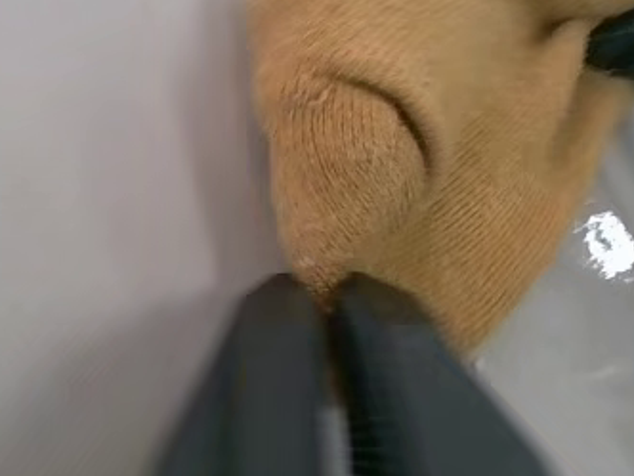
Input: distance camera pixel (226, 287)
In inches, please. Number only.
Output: 3.9
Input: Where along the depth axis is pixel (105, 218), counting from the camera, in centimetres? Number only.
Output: 9.1
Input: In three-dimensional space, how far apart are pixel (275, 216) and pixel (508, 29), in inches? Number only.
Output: 3.5
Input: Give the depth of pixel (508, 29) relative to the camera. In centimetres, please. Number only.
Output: 16.9
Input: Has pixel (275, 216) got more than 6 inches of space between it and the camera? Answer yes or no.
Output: No
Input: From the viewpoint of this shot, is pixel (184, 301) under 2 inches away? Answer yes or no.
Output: No
